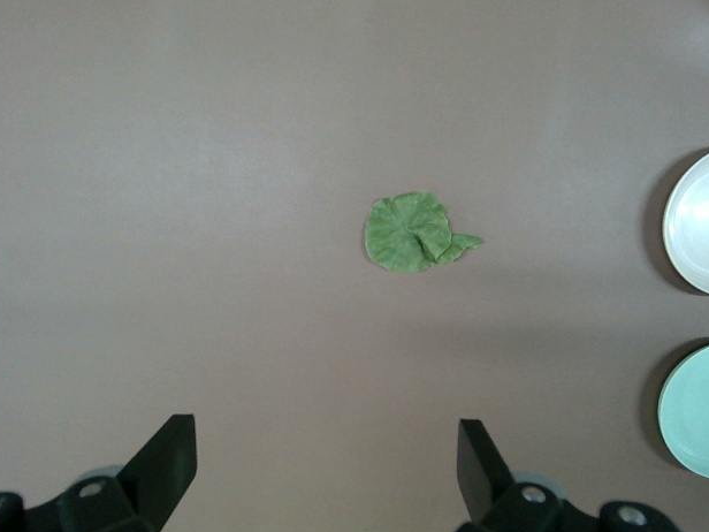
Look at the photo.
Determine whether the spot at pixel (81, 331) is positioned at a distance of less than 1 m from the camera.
yes
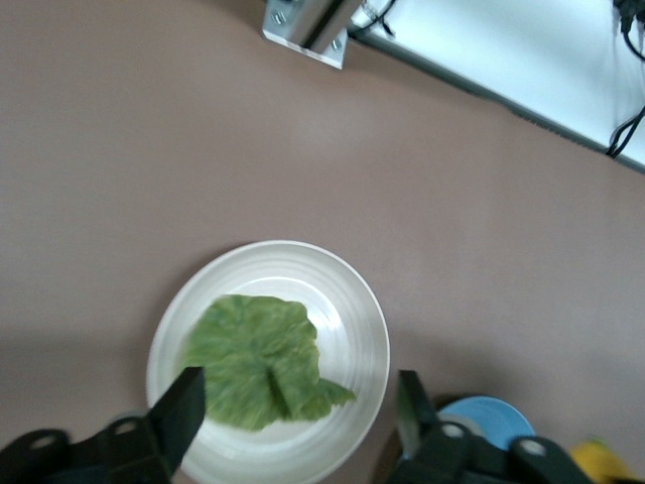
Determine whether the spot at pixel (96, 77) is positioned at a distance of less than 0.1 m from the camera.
no
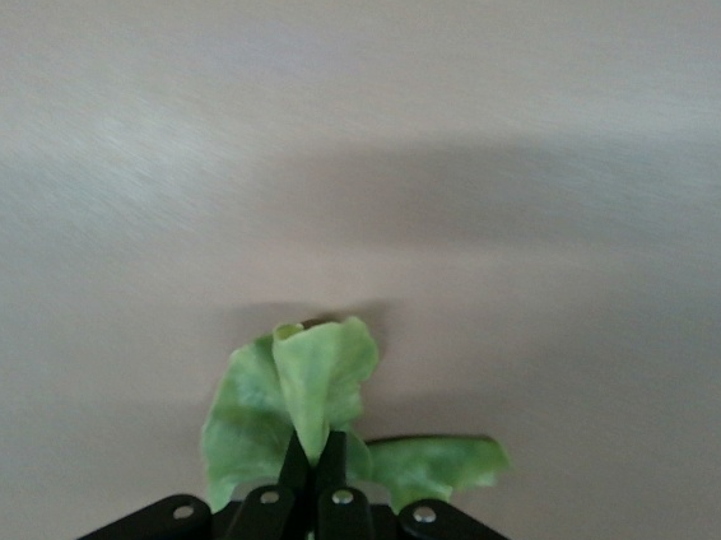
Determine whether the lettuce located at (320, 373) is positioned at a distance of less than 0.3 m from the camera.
yes
